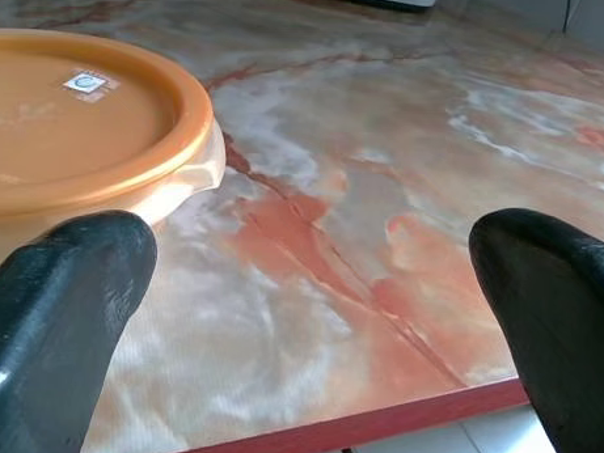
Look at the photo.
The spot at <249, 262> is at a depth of 8.2 inches.
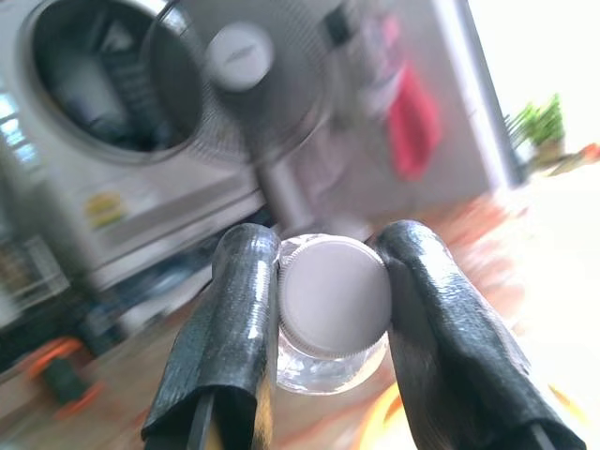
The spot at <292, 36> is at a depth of 27.8 inches.
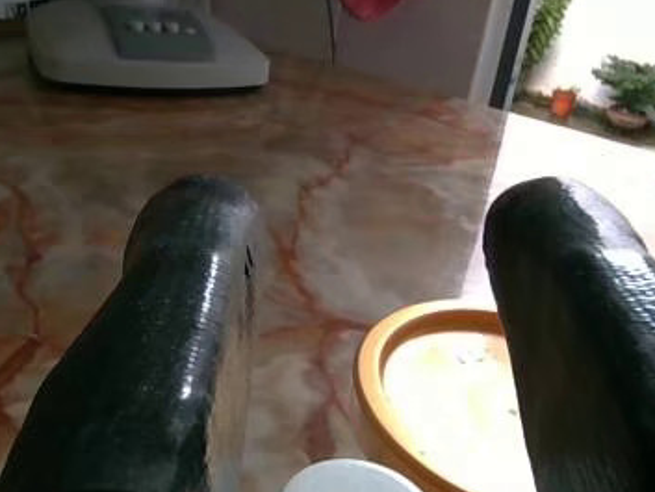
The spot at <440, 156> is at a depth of 27.4 inches.
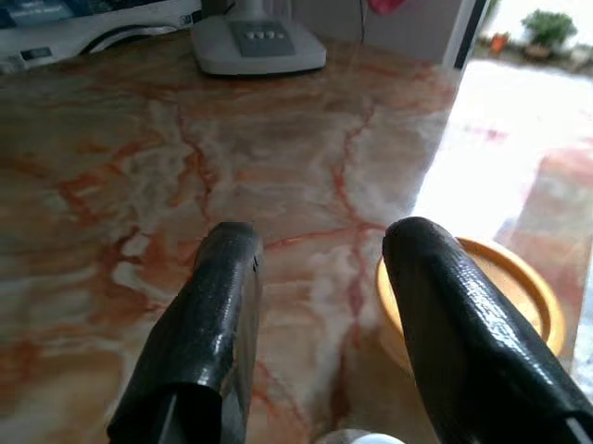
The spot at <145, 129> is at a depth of 20.4 inches.
